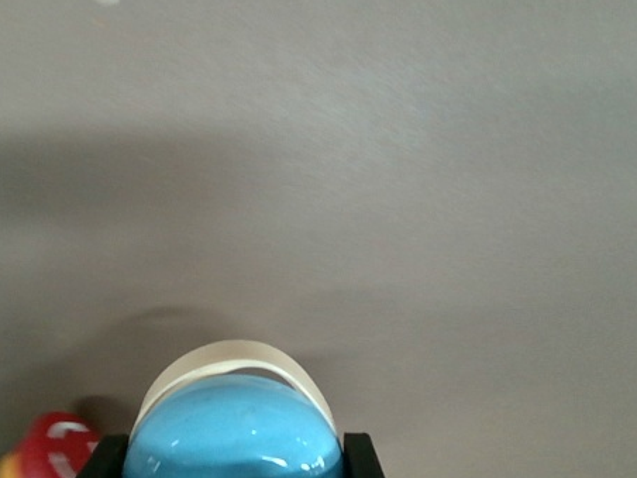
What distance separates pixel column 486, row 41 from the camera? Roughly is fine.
The photo places pixel column 486, row 41 at a depth of 8in.
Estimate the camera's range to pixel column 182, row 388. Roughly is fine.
The distance between the lens and pixel column 182, row 388 is 6in.
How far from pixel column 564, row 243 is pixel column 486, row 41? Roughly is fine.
In the real scene, pixel column 486, row 41 and pixel column 564, row 243 are separated by 3in, point to point.
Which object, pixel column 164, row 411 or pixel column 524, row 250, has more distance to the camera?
Comparing pixel column 164, row 411 with pixel column 524, row 250, the object at greater depth is pixel column 524, row 250.
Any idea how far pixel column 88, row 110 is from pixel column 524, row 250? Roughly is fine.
The estimated distance from pixel column 524, row 250 to pixel column 88, row 110 is 7in.
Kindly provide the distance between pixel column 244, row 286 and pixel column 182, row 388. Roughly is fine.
The direct distance between pixel column 244, row 286 and pixel column 182, row 388 works out to 3in.
